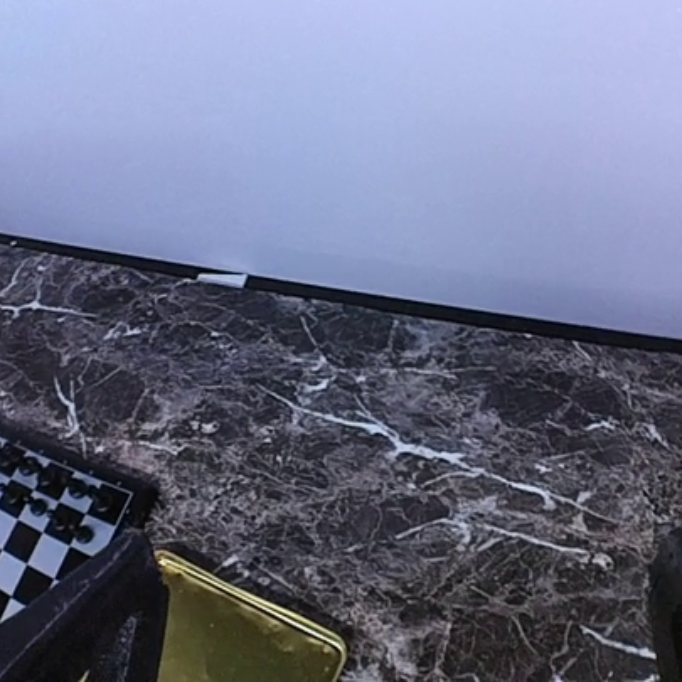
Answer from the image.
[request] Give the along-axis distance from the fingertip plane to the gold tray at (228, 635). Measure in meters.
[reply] Looks like 0.142 meters.
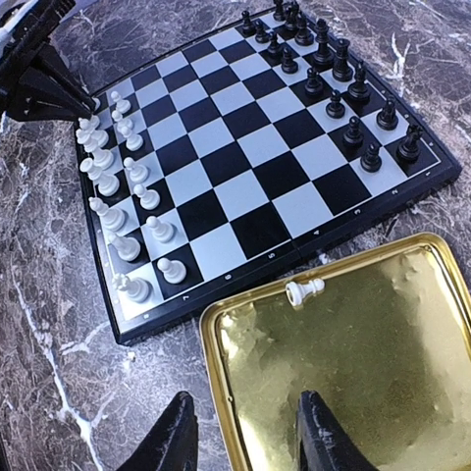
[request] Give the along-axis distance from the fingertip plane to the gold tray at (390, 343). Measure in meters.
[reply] Looks like 0.084 meters.
